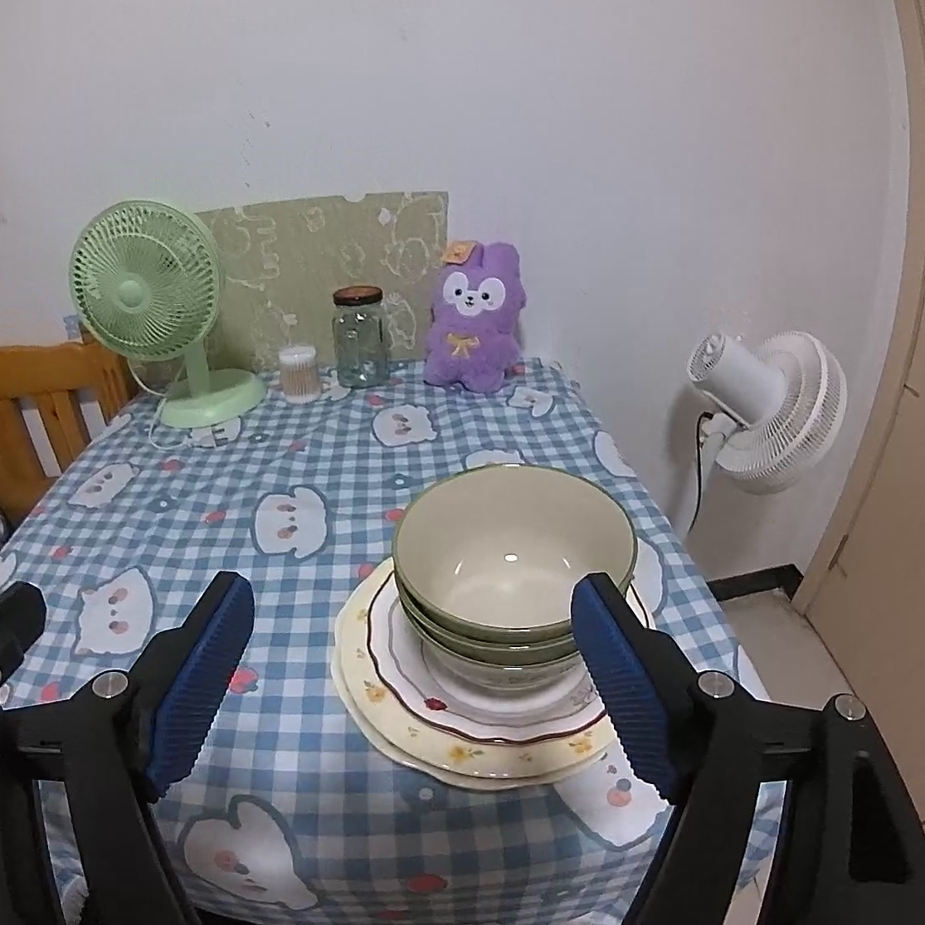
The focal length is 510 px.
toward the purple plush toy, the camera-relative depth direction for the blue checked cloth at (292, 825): farther
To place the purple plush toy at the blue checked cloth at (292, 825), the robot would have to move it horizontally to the left in the image.
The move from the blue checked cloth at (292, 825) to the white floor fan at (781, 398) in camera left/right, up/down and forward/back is 654 mm right, 293 mm up and 423 mm forward.
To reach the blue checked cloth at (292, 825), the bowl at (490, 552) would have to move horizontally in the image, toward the left.
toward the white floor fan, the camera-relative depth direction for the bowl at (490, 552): farther
